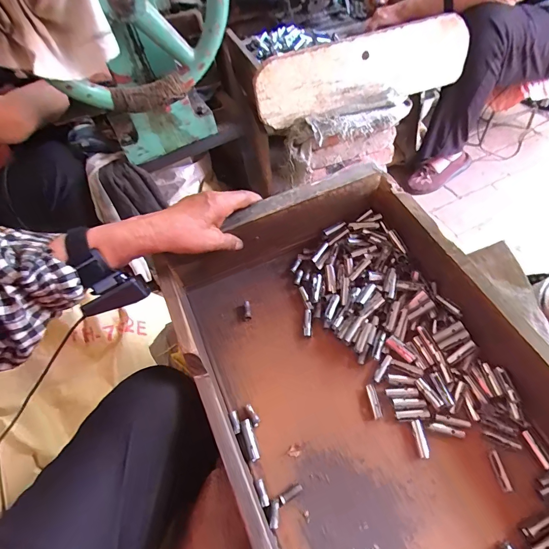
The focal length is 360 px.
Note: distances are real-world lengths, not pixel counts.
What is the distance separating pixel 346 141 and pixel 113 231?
663mm

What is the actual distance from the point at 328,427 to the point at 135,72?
697mm

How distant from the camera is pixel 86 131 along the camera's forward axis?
871 mm

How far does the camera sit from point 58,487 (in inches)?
15.87

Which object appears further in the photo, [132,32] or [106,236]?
[132,32]

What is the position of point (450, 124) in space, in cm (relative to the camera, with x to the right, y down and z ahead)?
(50.7, -43.2, 103.7)

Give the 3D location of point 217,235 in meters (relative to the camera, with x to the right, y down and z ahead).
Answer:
(-0.065, -0.045, 0.410)

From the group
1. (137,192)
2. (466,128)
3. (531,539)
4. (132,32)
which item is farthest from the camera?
(466,128)

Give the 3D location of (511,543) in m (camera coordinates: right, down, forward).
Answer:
(0.225, 0.255, 0.341)

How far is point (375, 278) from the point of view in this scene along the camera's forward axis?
0.460 m

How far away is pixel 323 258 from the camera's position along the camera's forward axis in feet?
1.672

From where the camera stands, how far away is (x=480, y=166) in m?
1.213

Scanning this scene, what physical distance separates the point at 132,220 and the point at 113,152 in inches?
20.37

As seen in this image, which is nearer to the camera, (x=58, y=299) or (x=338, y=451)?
(x=58, y=299)

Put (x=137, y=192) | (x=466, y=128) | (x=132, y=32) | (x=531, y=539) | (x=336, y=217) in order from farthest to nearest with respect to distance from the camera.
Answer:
(x=466, y=128) → (x=137, y=192) → (x=132, y=32) → (x=336, y=217) → (x=531, y=539)

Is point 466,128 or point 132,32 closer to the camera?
point 132,32

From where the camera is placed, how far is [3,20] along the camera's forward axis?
0.488 metres

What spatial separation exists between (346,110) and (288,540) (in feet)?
2.630

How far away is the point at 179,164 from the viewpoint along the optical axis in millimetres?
917

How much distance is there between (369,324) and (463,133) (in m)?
0.913

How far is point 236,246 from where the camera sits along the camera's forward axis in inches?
17.59

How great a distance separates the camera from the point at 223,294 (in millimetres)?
508

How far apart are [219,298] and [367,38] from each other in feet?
2.124
